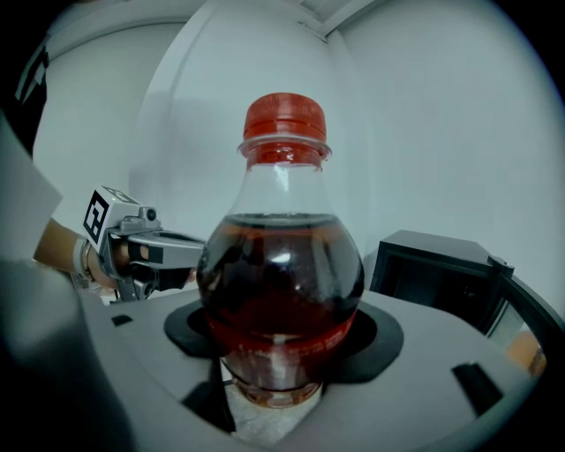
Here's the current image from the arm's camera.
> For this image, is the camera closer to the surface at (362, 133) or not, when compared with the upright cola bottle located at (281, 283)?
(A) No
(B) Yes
(A)
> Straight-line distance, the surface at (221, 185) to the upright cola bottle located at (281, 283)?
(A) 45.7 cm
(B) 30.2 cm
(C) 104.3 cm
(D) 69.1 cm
(A)
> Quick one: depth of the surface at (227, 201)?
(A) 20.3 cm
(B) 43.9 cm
(B)
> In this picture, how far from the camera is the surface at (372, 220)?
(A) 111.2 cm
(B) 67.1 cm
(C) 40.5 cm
(B)
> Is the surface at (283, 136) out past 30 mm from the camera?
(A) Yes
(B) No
(A)
